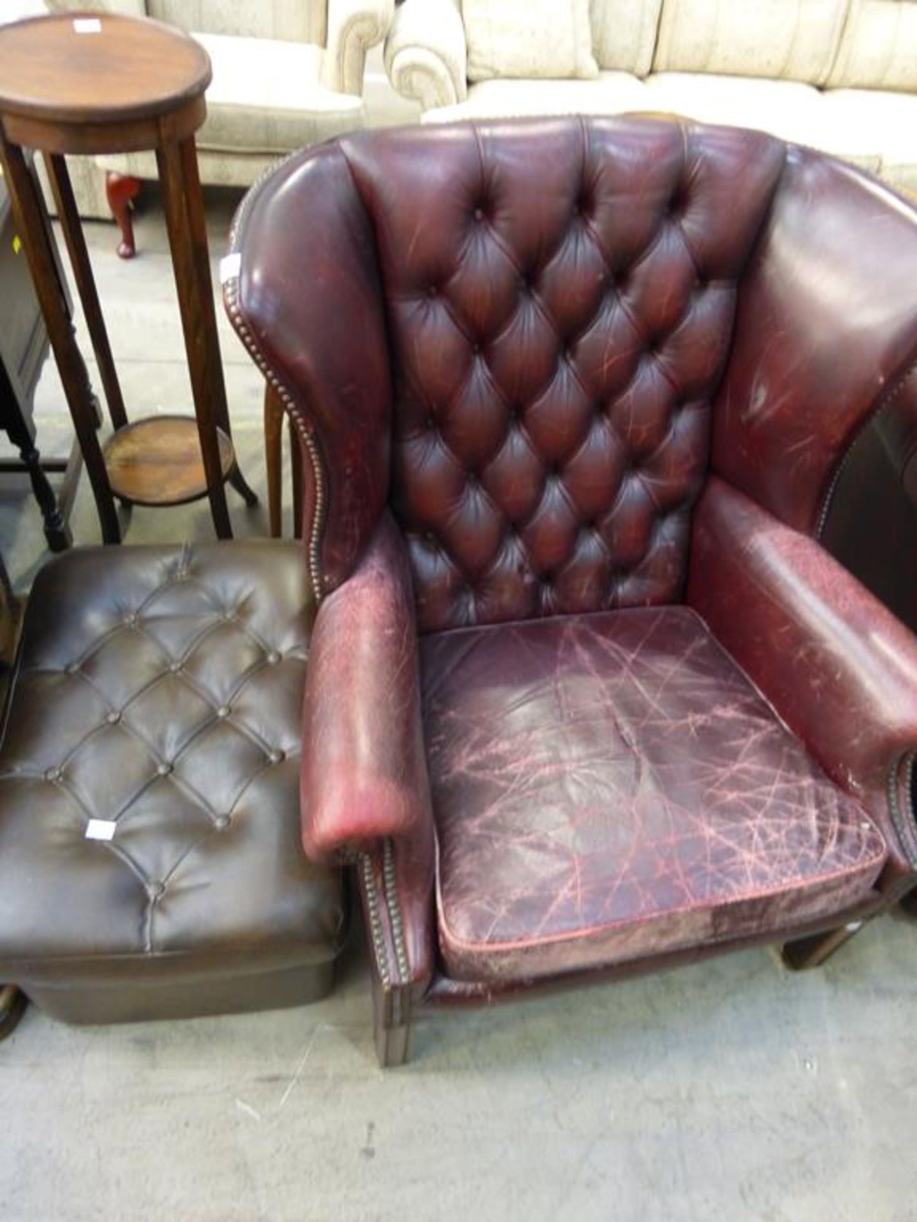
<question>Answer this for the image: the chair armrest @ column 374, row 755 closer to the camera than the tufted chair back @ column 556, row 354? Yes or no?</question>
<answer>yes</answer>
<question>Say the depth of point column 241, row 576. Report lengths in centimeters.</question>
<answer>168.9 centimeters</answer>
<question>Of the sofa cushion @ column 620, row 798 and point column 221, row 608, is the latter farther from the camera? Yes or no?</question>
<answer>yes</answer>
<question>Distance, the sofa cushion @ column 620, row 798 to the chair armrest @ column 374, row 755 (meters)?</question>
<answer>0.331 meters</answer>
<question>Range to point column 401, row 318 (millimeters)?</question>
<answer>1437 millimeters</answer>
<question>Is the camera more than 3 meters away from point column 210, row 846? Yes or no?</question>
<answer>no</answer>
